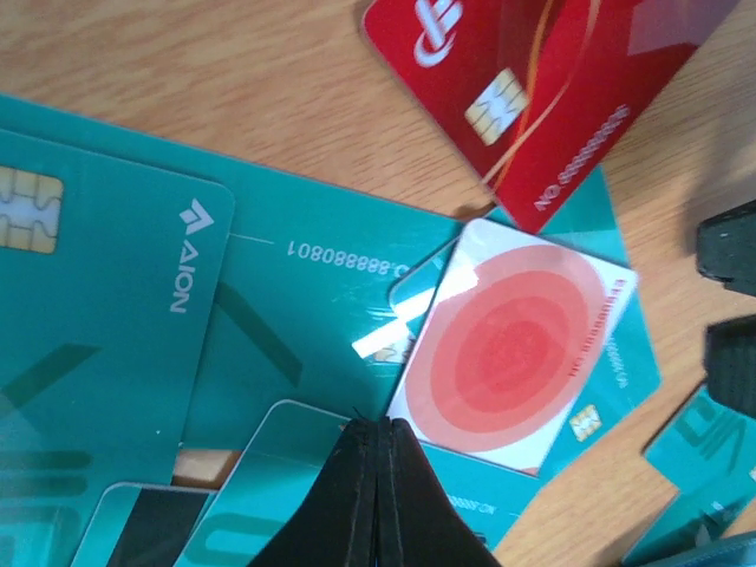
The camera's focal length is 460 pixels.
If this shot were printed on clear film and looked at from the front, would the red card near column 534, row 85 appear on the left or right of the teal card near column 113, row 242?
Right.
In the camera view, does sliding the teal card near column 113, row 242 away from the red card near column 534, row 85 mean moving it left or right?
Left.
